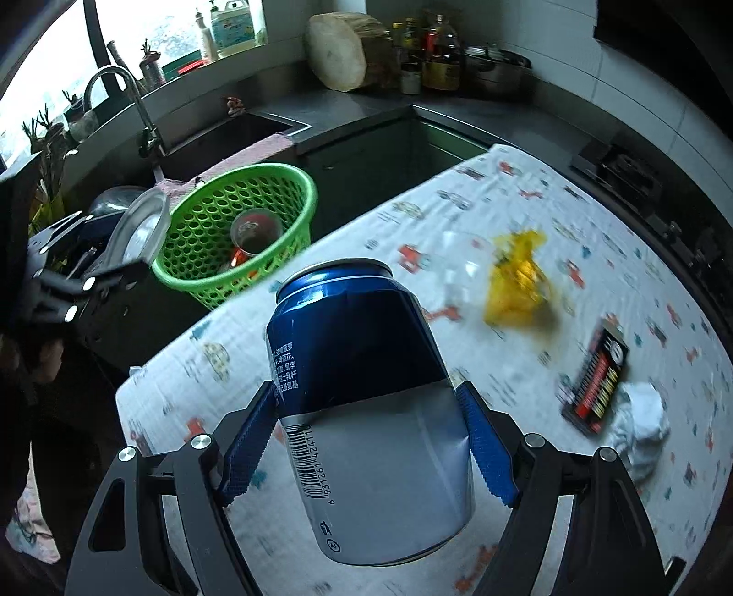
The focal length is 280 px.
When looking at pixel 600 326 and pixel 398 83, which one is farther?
pixel 398 83

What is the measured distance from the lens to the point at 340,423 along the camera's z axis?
0.08 meters

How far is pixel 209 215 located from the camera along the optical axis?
1.457 ft

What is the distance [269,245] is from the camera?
47.3 centimetres

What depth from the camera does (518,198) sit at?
358 millimetres

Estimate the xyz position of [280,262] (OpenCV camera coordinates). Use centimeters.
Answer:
(-9.9, -5.8, 31.7)

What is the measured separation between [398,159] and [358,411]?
808mm

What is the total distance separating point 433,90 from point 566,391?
94.4 cm

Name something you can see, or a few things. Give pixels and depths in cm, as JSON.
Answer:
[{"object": "table", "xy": [458, 216], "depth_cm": 33.6}]

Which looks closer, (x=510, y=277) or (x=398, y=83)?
(x=510, y=277)

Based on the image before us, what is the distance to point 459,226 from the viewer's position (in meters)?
0.33

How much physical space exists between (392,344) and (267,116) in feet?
2.78

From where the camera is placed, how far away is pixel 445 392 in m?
0.09

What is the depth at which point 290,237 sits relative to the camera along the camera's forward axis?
12.51 inches

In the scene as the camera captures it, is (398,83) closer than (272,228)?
No

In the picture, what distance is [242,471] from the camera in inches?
2.80

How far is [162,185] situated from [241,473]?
0.70 meters

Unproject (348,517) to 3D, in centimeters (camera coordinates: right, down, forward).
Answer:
(-0.5, 6.4, 7.1)
